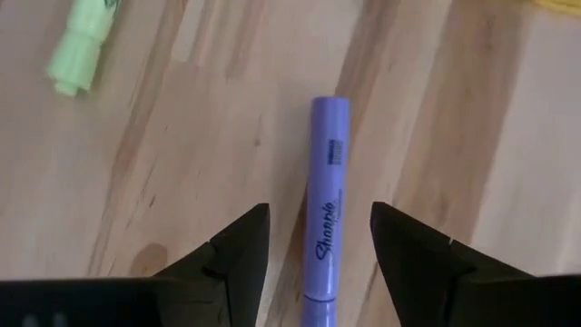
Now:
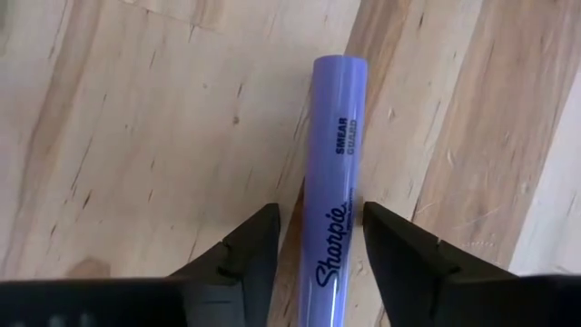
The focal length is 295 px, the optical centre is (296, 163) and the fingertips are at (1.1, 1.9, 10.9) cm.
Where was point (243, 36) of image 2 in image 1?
[262, 83]
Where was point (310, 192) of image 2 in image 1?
[311, 191]
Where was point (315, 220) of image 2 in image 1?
[314, 211]
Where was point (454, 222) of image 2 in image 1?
[424, 212]
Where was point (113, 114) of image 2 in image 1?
[171, 140]
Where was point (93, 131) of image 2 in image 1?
[157, 152]
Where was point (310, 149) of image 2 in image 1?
[311, 161]
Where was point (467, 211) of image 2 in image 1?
[434, 204]
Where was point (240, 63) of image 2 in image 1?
[259, 101]
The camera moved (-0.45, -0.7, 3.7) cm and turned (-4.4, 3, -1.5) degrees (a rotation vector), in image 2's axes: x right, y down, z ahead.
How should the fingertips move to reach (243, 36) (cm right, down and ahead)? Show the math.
Match in image 1: (262, 83)
Lens distortion: small
Corrected for the turn = (262, 83) rotated by (4.4, -3, 1.5) degrees = (248, 56)
Shift in y = 56 - 36 = 20 px
Pixels from centre = 56 - 163 = -107 px
Depth = (focal length * move down - pixels from centre * move ahead) / shift = (295 * (-0.7) - (-107) * 3.7) / 20 = (-206.5 - (-395.9)) / 20 = 189.4 / 20 = 9.5 cm
Right of the camera = (x - centre x) * depth / focal length = (243 - 296) * 9.5 / 295 = -1.7 cm
Down from the camera = (y - centre y) * depth / focal length = (36 - 163) * 9.5 / 295 = -4.1 cm
Offset = (right, down, depth) - fingertips = (-1.7, -4.1, 9.5) - (1.1, 1.9, 10.9) = (-2.8, -6.0, -1.4) cm
Would the fingertips close on that exact spot? no
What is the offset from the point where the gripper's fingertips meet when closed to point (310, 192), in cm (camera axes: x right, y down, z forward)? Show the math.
Match in image 1: (311, 191)
Lens distortion: small
Corrected for the turn = (311, 191) rotated by (4.4, -3, 1.5) degrees = (295, 168)
Shift in y = 168 - 192 = -24 px
Pixels from centre = 168 - 163 = 5 px
Depth = (focal length * move down - pixels from centre * move ahead) / shift = (295 * (-0.7) - 5 * 3.7) / (-24) = (-206.5 - 18.5) / (-24) = -225 / (-24) = 9.4 cm
Right of the camera = (x - centre x) * depth / focal length = (310 - 296) * 9.4 / 295 = 0.4 cm
Down from the camera = (y - centre y) * depth / focal length = (192 - 163) * 9.4 / 295 = 0.9 cm
Offset = (right, down, depth) - fingertips = (0.4, 0.9, 9.4) - (1.1, 1.9, 10.9) = (-0.7, -1.0, -1.5) cm
Would the fingertips close on that exact spot? maybe
